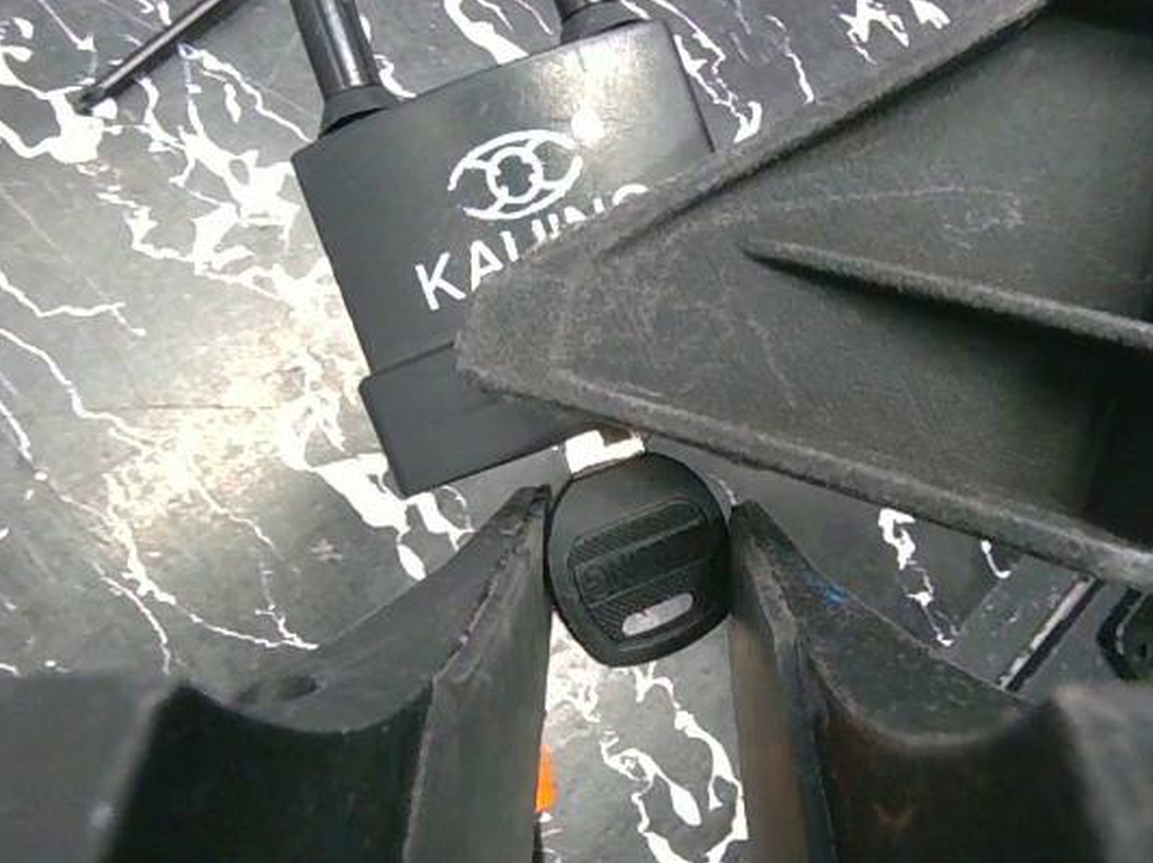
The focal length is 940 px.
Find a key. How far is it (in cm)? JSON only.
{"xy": [637, 556], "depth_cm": 12.4}
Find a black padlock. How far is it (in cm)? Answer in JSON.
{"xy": [455, 236], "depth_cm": 11.8}
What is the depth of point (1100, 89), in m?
0.100
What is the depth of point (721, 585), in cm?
12.8
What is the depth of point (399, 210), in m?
0.119
